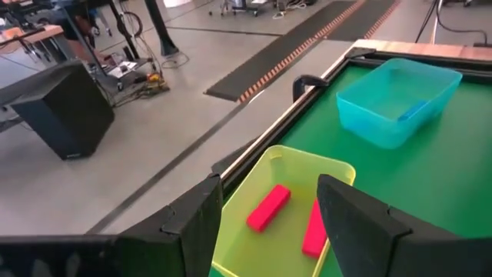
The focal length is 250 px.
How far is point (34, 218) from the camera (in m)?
1.647
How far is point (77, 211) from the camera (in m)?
1.618
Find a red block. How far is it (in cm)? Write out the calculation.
Location: (275, 200)
Edge pixels: (251, 228), (286, 188)
Size in pixels = sqrt((286 - 251)**2 + (228 - 188)**2) = 53 px
Real size ~ 7.6 cm
Depth = focal length * real size / size in pixels = 250 * 7.6 / 53 = 35.8 cm
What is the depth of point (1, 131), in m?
2.631
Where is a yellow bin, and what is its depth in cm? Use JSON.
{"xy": [254, 254], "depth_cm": 31.9}
